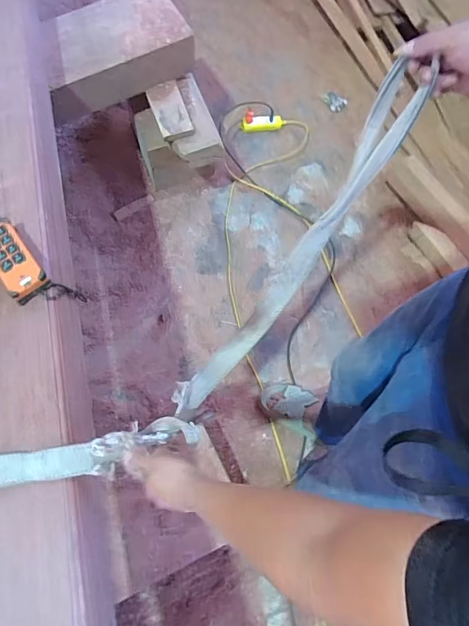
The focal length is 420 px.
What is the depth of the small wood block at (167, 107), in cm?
140.2
